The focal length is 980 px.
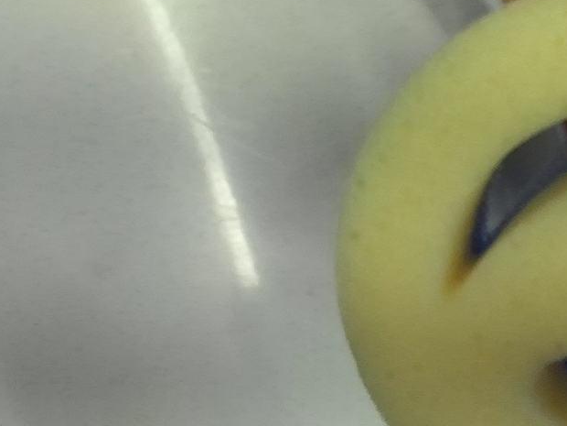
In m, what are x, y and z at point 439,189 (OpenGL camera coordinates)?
(0.024, 0.004, -0.146)

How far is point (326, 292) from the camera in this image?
10.02 inches

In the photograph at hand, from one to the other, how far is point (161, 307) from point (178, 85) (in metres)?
0.059

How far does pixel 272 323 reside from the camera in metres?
0.260

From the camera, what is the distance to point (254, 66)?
0.778 feet

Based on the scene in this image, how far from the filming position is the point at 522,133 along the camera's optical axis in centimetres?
14.0

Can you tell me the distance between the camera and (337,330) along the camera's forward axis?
25.7 centimetres

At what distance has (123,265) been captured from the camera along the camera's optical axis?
0.858ft

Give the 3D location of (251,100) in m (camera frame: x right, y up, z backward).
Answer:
(-0.007, 0.026, -0.240)

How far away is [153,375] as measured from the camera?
271 millimetres

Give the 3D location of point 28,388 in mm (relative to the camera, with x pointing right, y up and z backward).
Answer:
(-67, -48, -279)

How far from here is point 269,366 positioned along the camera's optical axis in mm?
265

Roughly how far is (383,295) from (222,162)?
0.099m

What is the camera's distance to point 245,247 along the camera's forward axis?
0.832 feet
